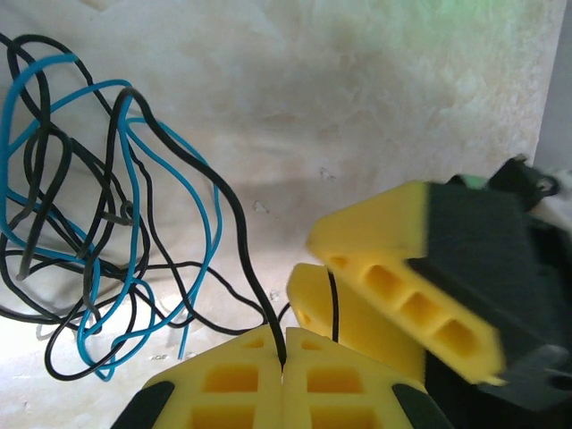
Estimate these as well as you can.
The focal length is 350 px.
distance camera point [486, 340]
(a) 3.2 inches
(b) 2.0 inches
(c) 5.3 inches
a
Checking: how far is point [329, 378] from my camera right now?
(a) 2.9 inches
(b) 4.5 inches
a
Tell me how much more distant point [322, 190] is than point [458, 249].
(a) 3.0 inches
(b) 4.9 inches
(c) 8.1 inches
b
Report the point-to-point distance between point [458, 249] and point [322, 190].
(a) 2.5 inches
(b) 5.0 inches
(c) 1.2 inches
b
